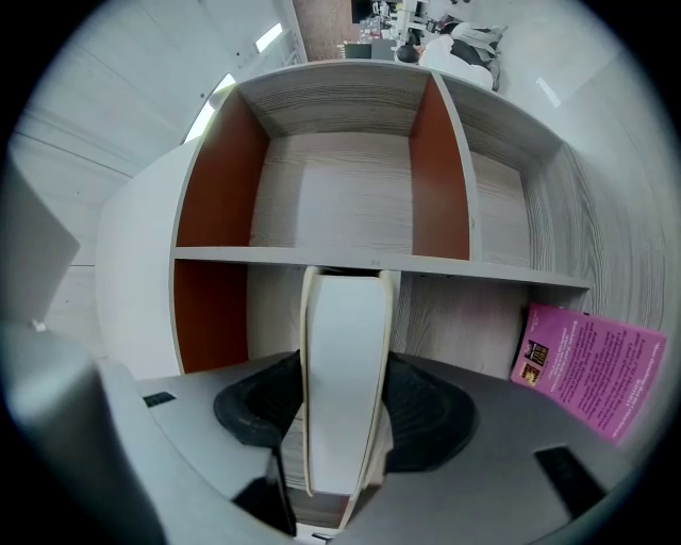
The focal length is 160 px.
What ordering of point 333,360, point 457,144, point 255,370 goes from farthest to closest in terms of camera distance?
point 457,144, point 333,360, point 255,370

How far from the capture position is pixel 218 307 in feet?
0.636

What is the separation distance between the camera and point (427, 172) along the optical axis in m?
0.172

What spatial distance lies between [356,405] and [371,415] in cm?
1.3

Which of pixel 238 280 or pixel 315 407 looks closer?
pixel 315 407

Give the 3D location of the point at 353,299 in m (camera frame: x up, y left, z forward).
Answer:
(-0.013, -0.006, 0.082)

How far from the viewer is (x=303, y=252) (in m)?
0.109

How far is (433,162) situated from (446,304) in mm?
206

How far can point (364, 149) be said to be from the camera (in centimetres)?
23.6

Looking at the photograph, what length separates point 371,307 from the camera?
3.19 inches

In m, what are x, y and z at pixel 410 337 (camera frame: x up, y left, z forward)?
(-0.101, -0.108, 0.233)

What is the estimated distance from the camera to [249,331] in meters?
0.254

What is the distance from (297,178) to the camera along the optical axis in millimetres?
246

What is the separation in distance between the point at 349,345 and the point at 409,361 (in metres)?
0.032

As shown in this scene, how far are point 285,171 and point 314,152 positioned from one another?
6.1cm

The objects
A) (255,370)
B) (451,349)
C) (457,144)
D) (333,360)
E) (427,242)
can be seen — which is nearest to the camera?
(255,370)

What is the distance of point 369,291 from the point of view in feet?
0.269

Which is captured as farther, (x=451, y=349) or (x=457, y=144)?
(x=451, y=349)

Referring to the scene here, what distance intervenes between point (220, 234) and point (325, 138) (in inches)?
9.49

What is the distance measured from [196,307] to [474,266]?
0.943 ft

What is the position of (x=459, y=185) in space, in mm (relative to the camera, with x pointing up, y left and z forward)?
(77, -103, 112)

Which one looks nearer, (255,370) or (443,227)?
(255,370)

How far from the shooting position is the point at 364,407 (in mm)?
78
